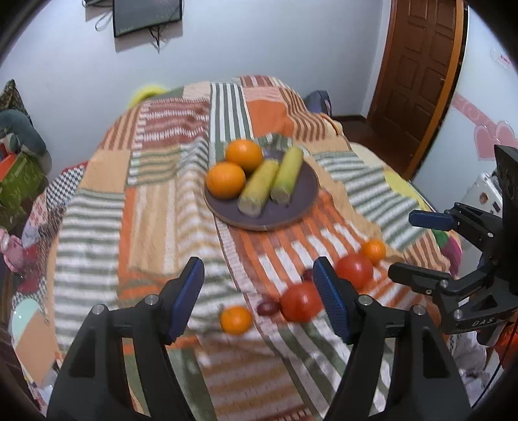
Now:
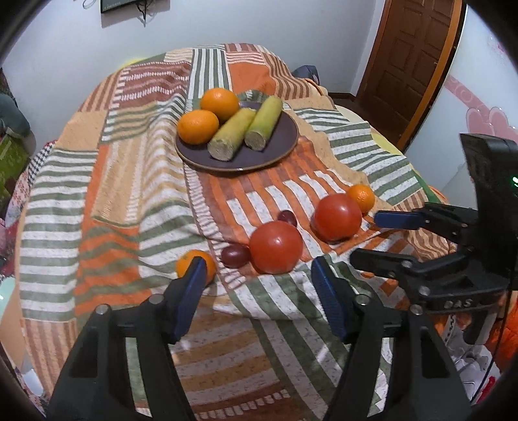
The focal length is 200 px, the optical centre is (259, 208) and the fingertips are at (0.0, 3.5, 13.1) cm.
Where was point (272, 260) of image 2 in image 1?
[299, 312]
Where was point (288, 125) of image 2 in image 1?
[309, 177]
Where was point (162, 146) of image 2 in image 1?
[193, 200]
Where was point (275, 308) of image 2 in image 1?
[300, 349]
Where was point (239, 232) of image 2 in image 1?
[271, 287]
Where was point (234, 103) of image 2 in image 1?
[258, 156]
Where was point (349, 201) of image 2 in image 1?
[363, 259]
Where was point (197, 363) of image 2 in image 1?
[238, 391]
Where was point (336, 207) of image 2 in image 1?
[353, 266]
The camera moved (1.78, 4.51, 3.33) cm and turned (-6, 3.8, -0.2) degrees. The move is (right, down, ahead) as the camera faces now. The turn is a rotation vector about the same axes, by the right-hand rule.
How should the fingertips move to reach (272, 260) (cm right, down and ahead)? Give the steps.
In image 1: (299, 312)
Lens distortion: too large to triangulate
Depth by eye ≈ 15.3 cm
Right of the camera = (x - centre x) · depth / focal length = (272 - 259) · 15.3 / 200 = 1.0 cm
Down from the camera = (y - centre y) · depth / focal length = (260 - 208) · 15.3 / 200 = 4.0 cm
Offset = (right, down, depth) - fingertips = (1.0, 4.0, 15.3) - (0.0, 3.5, 13.1) = (1.0, 0.5, 2.2) cm
Would the fingertips close on that exact spot? no
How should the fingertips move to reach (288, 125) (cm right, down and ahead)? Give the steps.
In image 1: (309, 177)
Lens distortion: too large to triangulate
Depth by eye ≈ 30.8 cm
Right of the camera ≈ 4.8 cm
Down from the camera ≈ -13.8 cm
Offset = (right, down, depth) - fingertips = (4.8, -13.8, 30.8) - (0.0, 3.5, 13.1) = (4.8, -17.3, 17.7) cm
Would the fingertips close on that exact spot? no
